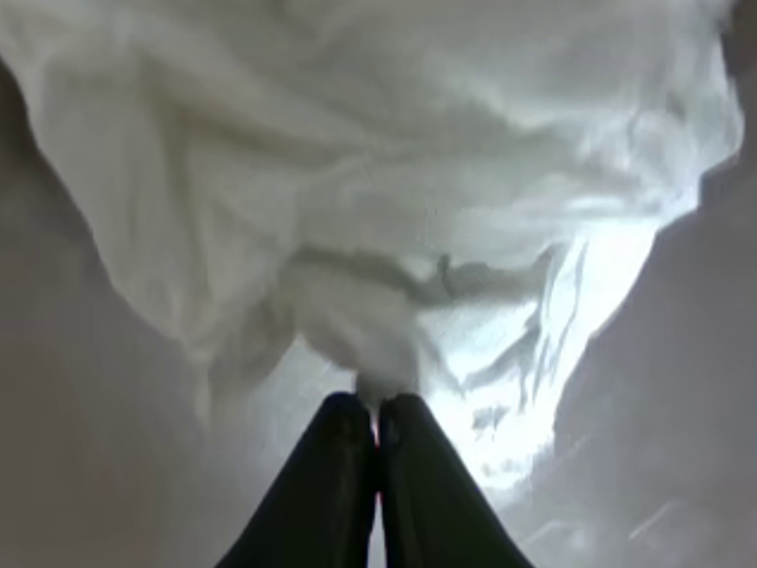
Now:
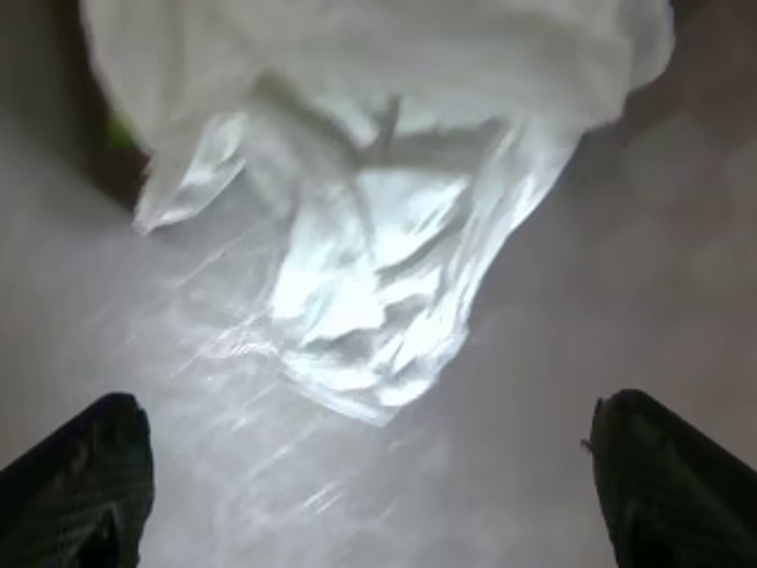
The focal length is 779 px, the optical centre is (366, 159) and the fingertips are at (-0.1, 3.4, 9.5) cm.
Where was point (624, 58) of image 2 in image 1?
[685, 147]
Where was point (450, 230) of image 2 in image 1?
[524, 344]
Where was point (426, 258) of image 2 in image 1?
[504, 370]
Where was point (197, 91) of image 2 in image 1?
[219, 300]
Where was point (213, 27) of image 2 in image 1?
[226, 224]
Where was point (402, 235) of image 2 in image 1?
[475, 356]
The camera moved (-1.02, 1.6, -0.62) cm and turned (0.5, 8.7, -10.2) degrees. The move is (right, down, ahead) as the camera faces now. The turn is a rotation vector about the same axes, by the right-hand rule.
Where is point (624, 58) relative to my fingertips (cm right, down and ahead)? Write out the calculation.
Match in image 1: (685, 147)
Lens distortion: small
Without the rotation = (685, 147) rotated by (-0.5, -8.7, 10.2) degrees = (551, 198)
Disparity in y = 198 - 58 = 140 px
Pixels from centre = 198 - 159 = 39 px
Depth = (focal length * move down - pixels from centre * move ahead) / disparity = (779 * 1.6 - 39 * (-0.62)) / 140 = (1246.4 - (-24.18)) / 140 = 1270.58 / 140 = 9.1 cm
Right of the camera = (x - centre x) * depth / focal length = (624 - 366) * 9.1 / 779 = 3.0 cm
Down from the camera = (y - centre y) * depth / focal length = (58 - 159) * 9.1 / 779 = -1.2 cm
From the fingertips = (right, down, depth) - fingertips = (3.0, -1.2, 9.1) - (-0.1, 3.4, 9.5) = (3.1, -4.6, -0.4) cm
Between the fingers? no
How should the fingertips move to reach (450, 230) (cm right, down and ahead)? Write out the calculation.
Match in image 1: (524, 344)
Lens distortion: small
Without the rotation = (524, 344) rotated by (-0.5, -8.7, 10.2) degrees = (369, 363)
Disparity in y = 363 - 230 = 133 px
Pixels from centre = 363 - 159 = 204 px
Depth = (focal length * move down - pixels from centre * move ahead) / disparity = (779 * 1.6 - 204 * (-0.62)) / 133 = (1246.4 - (-126.48)) / 133 = 1372.88 / 133 = 10.3 cm
Right of the camera = (x - centre x) * depth / focal length = (450 - 366) * 10.3 / 779 = 1.1 cm
Down from the camera = (y - centre y) * depth / focal length = (230 - 159) * 10.3 / 779 = 0.9 cm
From the fingertips = (right, down, depth) - fingertips = (1.1, 0.9, 10.3) - (-0.1, 3.4, 9.5) = (1.2, -2.5, 0.8) cm
Between the fingers? no
